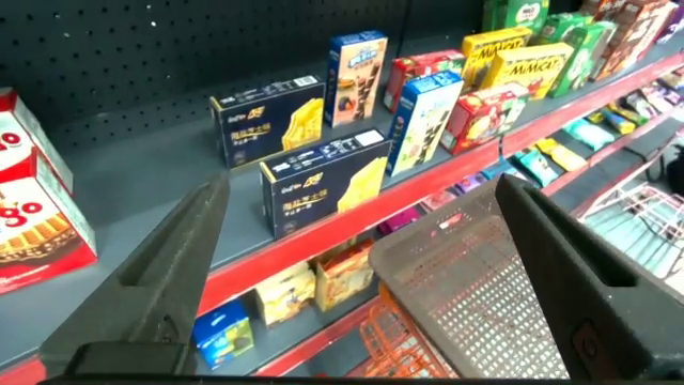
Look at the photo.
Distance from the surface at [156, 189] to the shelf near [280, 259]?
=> 8.4 inches
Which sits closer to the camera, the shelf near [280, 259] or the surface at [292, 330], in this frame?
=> the shelf near [280, 259]
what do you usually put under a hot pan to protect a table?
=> a trivet
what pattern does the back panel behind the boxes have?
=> rows of small holes, like pegboard
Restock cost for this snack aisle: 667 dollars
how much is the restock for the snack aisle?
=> The restock costs 667 dollars.
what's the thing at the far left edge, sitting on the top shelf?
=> It's a red and white snack box with a waffle-like biscuit pictured on it.
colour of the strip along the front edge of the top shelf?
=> red
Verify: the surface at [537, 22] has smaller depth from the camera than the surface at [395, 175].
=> no
